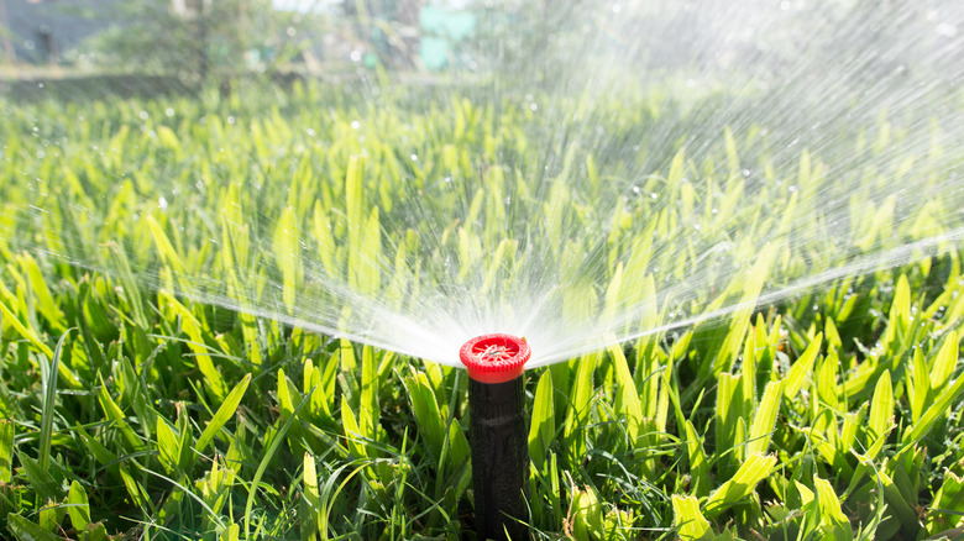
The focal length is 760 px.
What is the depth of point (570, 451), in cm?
33.2
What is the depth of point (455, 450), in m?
0.325
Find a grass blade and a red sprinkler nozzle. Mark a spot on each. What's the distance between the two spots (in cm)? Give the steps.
Grass blade: pixel (50, 402), depth ≈ 29.7 cm
Red sprinkler nozzle: pixel (494, 357), depth ≈ 25.3 cm
Offset in the image plane ≈ 17.5 cm
Depth offset = 29.7 - 25.3 = 4.4 cm
Distance = √(offset in the image plane² + depth offset²) = √(17.5² + 4.4²) = 18.0 cm
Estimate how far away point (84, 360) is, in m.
0.399
